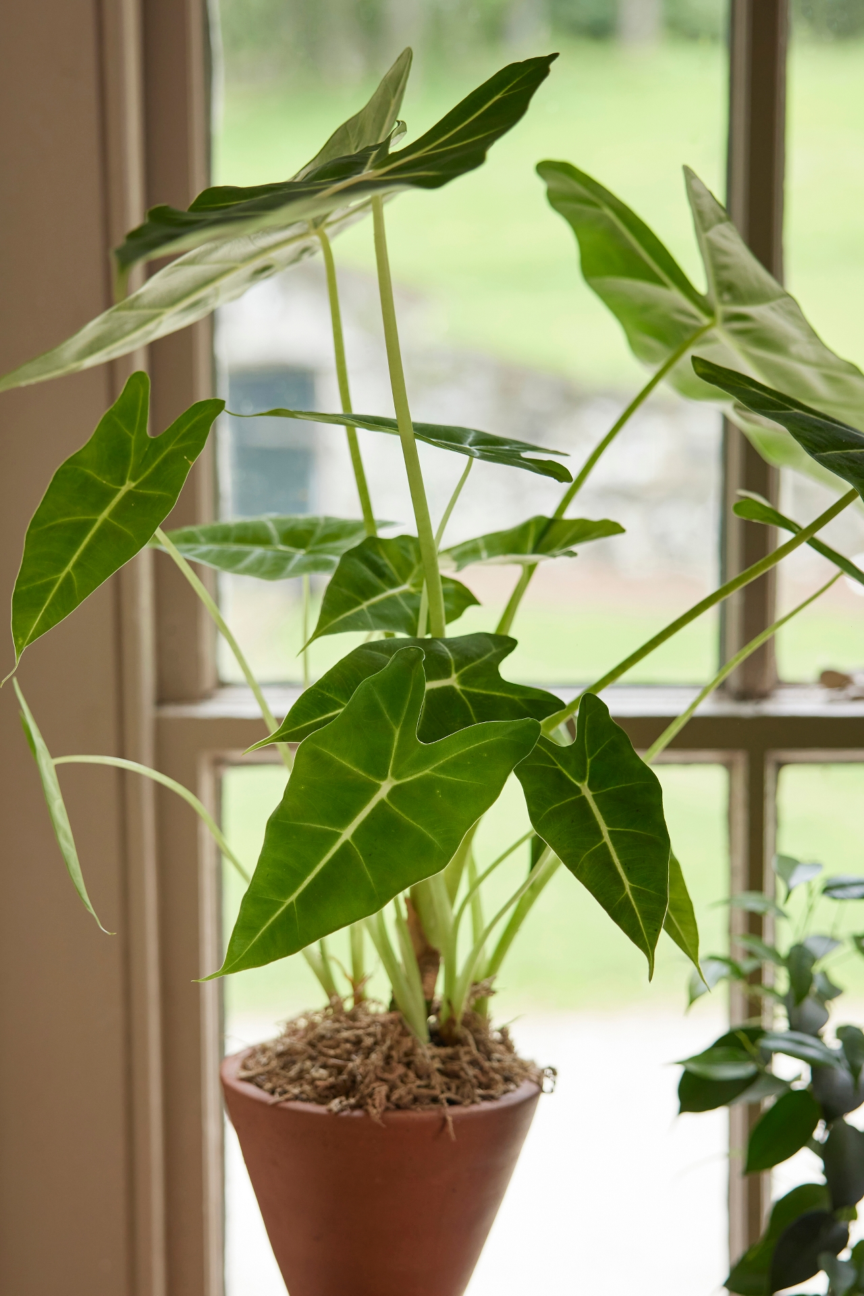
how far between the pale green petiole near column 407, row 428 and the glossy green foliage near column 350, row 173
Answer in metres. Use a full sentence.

The glossy green foliage near column 350, row 173 lies at a distance from the pale green petiole near column 407, row 428 of about 0.112 m.

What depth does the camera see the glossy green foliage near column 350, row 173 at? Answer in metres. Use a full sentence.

The glossy green foliage near column 350, row 173 appears at a camera distance of 0.520 m.

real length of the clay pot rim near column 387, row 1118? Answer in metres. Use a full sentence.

The longest visible dimension of the clay pot rim near column 387, row 1118 is 0.147 m.

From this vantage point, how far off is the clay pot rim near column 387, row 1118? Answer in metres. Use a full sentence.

The range from the camera to the clay pot rim near column 387, row 1118 is 0.617 m.

